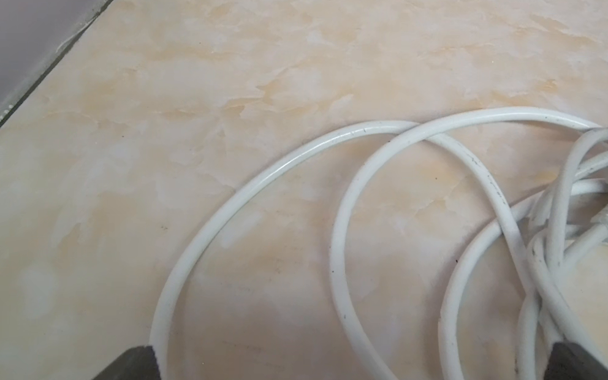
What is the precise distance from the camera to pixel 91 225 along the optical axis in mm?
215

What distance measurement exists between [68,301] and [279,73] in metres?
0.161

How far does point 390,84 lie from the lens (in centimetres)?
25.6

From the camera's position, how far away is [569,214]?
0.186 metres

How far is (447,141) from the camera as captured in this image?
0.202 meters

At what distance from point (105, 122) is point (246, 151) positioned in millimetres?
89

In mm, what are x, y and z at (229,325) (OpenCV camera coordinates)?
(-29, 51, 183)

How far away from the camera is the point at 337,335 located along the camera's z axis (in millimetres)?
175

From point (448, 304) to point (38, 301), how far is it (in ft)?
0.569

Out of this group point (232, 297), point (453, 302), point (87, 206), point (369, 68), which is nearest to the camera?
point (453, 302)

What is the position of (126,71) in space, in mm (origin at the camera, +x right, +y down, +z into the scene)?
(-115, -75, 278)

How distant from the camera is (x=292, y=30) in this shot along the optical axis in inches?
11.58

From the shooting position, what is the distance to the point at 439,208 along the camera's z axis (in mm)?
202

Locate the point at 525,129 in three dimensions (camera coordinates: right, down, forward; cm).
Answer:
(13.0, -3.4, 22.5)

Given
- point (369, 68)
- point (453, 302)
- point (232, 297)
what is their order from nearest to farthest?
point (453, 302) → point (232, 297) → point (369, 68)

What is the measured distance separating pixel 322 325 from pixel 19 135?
0.202 meters

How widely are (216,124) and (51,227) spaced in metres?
0.093

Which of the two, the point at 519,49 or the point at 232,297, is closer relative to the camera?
the point at 232,297

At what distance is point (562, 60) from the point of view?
258 millimetres

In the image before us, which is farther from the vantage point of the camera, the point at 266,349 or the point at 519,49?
the point at 519,49

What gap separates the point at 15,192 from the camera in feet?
0.753

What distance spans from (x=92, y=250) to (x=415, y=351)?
152 mm
